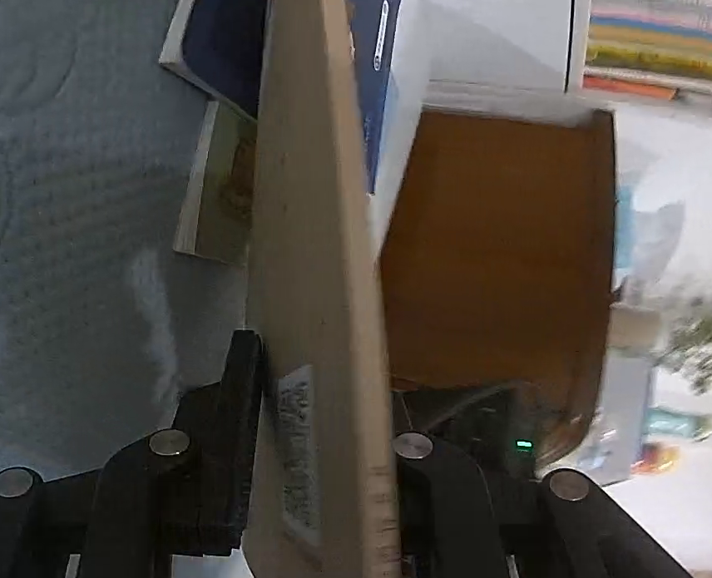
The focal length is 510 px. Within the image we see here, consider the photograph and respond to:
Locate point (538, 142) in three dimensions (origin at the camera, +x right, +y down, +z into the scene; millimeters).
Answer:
(230, -173, 588)

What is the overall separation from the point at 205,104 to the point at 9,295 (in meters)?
0.10

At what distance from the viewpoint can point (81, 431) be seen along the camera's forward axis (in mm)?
154

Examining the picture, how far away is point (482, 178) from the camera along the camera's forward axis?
0.59 m

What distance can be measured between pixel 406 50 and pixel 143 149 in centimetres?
37.8

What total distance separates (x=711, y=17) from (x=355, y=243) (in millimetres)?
612

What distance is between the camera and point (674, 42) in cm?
47.5

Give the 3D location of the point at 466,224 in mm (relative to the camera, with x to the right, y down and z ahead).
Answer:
(125, -69, 565)

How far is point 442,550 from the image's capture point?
6.3 cm

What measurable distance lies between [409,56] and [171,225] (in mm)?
387

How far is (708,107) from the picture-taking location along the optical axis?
0.50 metres

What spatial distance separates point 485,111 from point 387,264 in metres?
0.25

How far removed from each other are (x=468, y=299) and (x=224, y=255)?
0.36 metres

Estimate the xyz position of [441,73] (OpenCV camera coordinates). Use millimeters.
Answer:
(112, -262, 590)

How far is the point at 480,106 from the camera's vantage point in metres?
0.62

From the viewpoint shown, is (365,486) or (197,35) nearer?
(365,486)

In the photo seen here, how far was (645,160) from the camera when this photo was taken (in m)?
0.61

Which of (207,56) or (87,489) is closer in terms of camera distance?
(87,489)

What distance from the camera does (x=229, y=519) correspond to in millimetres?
71

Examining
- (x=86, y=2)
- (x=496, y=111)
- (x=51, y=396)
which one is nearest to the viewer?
(x=86, y=2)

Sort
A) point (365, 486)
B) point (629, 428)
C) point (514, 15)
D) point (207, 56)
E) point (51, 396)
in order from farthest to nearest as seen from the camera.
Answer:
1. point (629, 428)
2. point (514, 15)
3. point (207, 56)
4. point (51, 396)
5. point (365, 486)

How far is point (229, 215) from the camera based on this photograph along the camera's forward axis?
0.681 feet

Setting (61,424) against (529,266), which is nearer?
(61,424)
